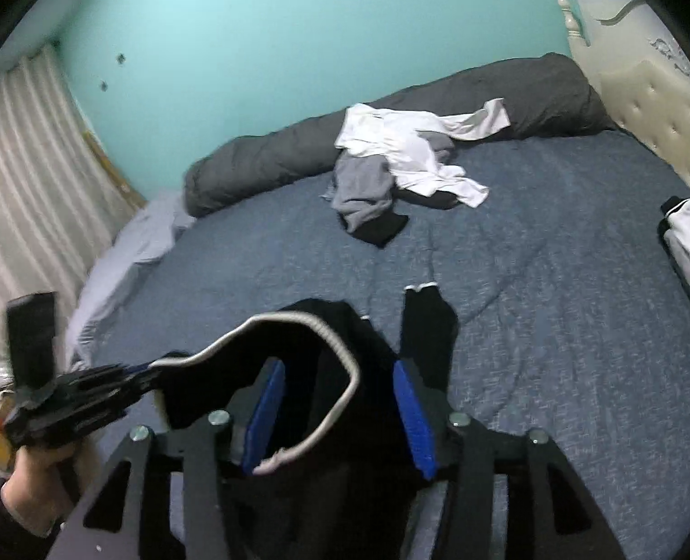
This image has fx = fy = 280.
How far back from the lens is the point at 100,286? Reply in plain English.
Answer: Maybe 87.1 cm.
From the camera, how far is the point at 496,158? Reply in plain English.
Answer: Roughly 68.1 cm.
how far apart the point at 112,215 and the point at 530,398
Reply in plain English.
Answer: 232.5 cm or so.
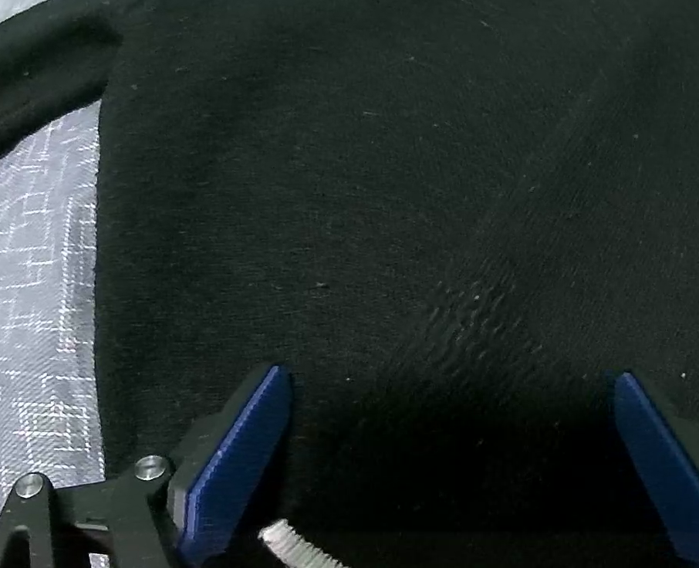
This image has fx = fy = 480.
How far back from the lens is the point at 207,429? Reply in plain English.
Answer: Maybe 8.6 cm.
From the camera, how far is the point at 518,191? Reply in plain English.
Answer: Roughly 11.9 cm.
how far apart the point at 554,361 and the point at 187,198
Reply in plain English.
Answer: 10.5 cm or so.
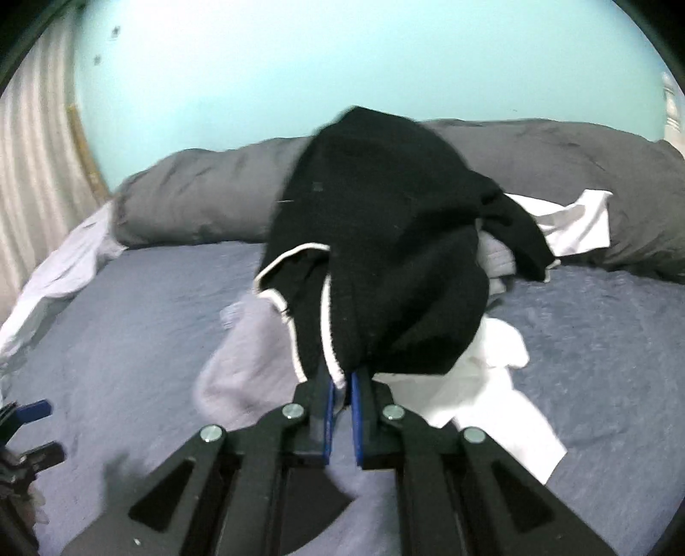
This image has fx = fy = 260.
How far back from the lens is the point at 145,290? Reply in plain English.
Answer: Maybe 51.3 cm.
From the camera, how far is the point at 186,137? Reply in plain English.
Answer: Roughly 78.0 cm.
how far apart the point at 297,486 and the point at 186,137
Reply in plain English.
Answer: 114.9 cm or so.
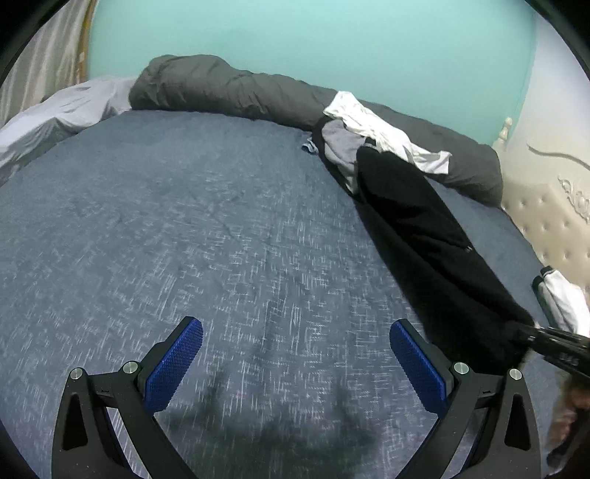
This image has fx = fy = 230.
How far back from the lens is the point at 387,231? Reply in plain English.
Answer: Maybe 34.3 cm.
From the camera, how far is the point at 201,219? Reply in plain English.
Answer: Roughly 29.6 cm.
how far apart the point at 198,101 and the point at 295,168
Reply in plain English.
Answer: 54.1 cm or so.
